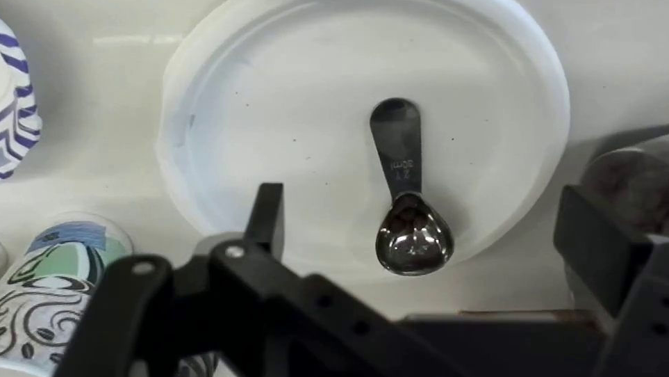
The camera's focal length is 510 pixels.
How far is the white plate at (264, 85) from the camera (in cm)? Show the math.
Actual size ≈ 22.6 cm
Edge pixels: (157, 154), (570, 108)
Size in pixels = √((570 - 157)² + (154 - 108)²) = 416 px
Distance = focal length × actual size / size in pixels = 510 × 22.6 / 416 = 27.7 cm
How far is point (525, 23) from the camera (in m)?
0.244
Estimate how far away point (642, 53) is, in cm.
26.4
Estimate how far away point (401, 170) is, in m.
0.305
